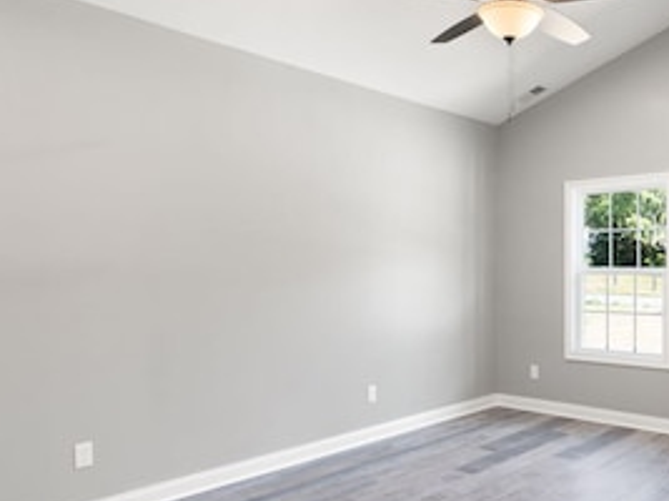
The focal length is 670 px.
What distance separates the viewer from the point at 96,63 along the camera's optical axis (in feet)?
13.1

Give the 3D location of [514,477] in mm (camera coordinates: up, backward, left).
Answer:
(-1477, -4137, -1183)

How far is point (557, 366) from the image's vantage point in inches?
228

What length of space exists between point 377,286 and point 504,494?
2029 mm

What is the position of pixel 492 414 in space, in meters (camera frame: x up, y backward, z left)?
(-1.51, -5.89, -1.47)

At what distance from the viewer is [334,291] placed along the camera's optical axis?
16.6 feet

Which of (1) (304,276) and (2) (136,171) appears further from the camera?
(1) (304,276)

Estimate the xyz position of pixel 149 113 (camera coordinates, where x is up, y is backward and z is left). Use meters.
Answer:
(0.78, -4.18, 1.00)

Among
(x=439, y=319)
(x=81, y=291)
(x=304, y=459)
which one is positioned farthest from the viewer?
(x=439, y=319)

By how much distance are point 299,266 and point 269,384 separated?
0.83 m

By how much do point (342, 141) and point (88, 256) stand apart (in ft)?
6.49

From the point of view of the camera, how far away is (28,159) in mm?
3781

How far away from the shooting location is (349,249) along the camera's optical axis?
5.17 m

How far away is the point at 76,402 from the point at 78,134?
1419 mm

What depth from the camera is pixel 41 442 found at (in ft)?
12.4

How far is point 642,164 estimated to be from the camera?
5.17m

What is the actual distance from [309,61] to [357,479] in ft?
9.31

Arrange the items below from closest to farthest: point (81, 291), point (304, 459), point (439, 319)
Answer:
point (81, 291), point (304, 459), point (439, 319)

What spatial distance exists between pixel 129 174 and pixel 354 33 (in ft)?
5.44

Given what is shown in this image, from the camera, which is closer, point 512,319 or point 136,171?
point 136,171

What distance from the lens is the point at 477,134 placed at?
6147mm

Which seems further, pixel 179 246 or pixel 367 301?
pixel 367 301

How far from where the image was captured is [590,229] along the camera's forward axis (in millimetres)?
5721
